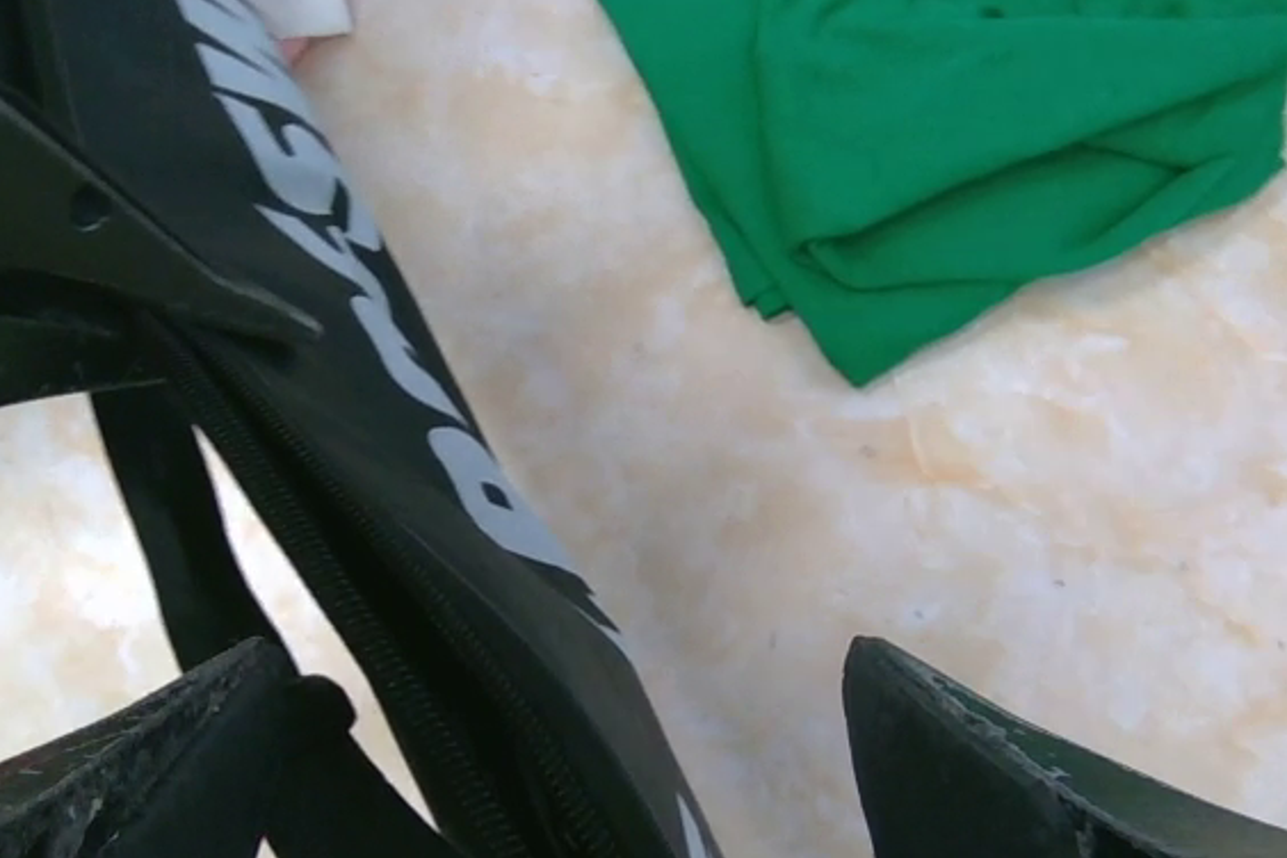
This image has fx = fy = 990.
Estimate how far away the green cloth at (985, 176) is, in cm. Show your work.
Physical size ≈ 22.7 cm
Opposite edges: (685, 176), (1269, 176)
Size in pixels = 1269 - 685 = 584 px
Depth = focal length · physical size / size in pixels = 990 · 22.7 / 584 = 38.5 cm
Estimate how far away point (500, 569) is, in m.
0.21
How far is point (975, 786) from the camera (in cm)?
10.0
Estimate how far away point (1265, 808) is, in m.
0.35
